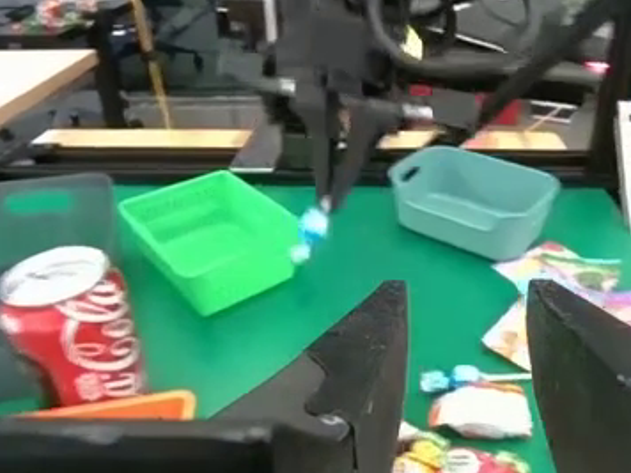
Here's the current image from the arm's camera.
I want to know how far the orange tray at (171, 404) is from the camera. Roughly is fine. Don't use digits.
thirty-three centimetres
Please estimate the real-world length of the red soda can, taking its longest visible dimension. Roughly is fine. Don't use digits.
nine centimetres
Estimate the camera's range to the red soda can. Roughly is fine. Don't use digits.
thirty centimetres
